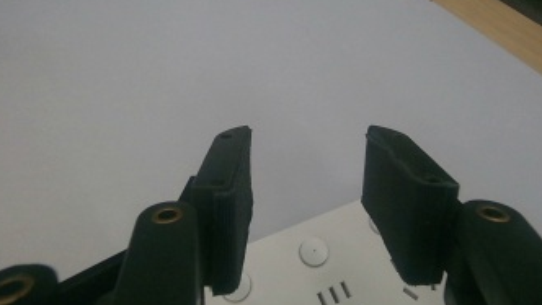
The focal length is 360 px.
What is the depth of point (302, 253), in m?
0.178
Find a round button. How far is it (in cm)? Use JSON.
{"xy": [314, 251], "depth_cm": 17.9}
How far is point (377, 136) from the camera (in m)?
0.097
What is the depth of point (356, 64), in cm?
30.3
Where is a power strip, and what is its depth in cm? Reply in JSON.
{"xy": [325, 271], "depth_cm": 17.5}
